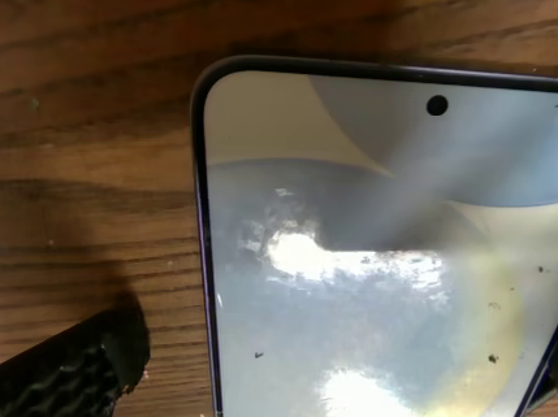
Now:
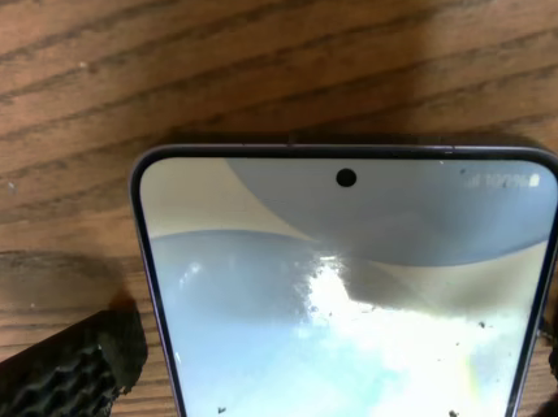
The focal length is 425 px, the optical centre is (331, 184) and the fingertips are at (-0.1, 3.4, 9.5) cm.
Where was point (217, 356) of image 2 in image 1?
[261, 299]
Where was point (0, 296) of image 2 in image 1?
[14, 231]
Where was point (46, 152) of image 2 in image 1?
[81, 64]
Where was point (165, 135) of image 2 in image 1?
[225, 53]
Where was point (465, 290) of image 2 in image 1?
[532, 233]
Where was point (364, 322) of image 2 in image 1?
[425, 264]
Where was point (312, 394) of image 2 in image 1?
[355, 341]
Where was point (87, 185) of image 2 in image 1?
[127, 106]
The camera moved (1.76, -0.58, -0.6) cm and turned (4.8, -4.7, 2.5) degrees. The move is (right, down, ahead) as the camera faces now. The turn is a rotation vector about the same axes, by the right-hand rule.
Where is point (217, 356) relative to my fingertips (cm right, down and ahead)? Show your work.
Match in image 1: (261, 299)
Lens distortion: small
With the camera's turn undone = (261, 299) rotated by (-4.8, 4.7, -2.5) degrees = (301, 339)
Shift in x = 301 - 217 = 84 px
Pixels from centre = 301 - 331 = -30 px
Depth = (focal length * move right - pixels from centre * move ahead) / shift = (425 * 1.76 - (-30) * (-0.6)) / 84 = (748 - 18) / 84 = 730 / 84 = 8.7 cm
Right of the camera = (x - centre x) * depth / focal length = (217 - 331) * 8.7 / 425 = -2.3 cm
Down from the camera = (y - centre y) * depth / focal length = (356 - 184) * 8.7 / 425 = 3.5 cm
From the fingertips = (right, down, depth) - fingertips = (-2.3, 3.5, 8.7) - (-0.1, 3.4, 9.5) = (-2.2, 0.1, -0.8) cm
If I closed now, would that point be between the fingertips? maybe
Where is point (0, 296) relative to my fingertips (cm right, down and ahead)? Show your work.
Match in image 1: (14, 231)
Lens distortion: small
With the camera's turn undone = (14, 231) rotated by (-4.8, 4.7, -2.5) degrees = (64, 276)
Shift in x = 64 - 0 = 64 px
Pixels from centre = 64 - 331 = -267 px
Depth = (focal length * move right - pixels from centre * move ahead) / shift = (425 * 1.76 - (-267) * (-0.6)) / 64 = (748 - 160.2) / 64 = 587.8 / 64 = 9.2 cm
Right of the camera: about -7.3 cm
Down from the camera: about 2.5 cm
From the fingertips = (right, down, depth) - fingertips = (-7.3, 2.5, 9.2) - (-0.1, 3.4, 9.5) = (-7.2, -0.9, -0.3) cm
If I closed now, would that point be between the fingertips? no
